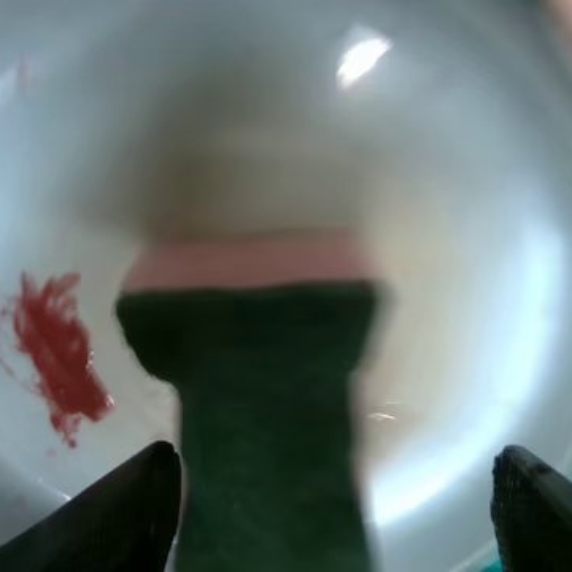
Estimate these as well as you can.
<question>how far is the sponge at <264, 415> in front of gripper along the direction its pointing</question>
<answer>Around 14 mm forward.</answer>
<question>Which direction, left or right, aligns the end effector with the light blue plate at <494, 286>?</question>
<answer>Right, I think.</answer>
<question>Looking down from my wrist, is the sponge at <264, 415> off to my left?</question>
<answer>Yes</answer>
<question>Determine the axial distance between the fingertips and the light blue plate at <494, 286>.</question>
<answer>Something like 54 mm.</answer>
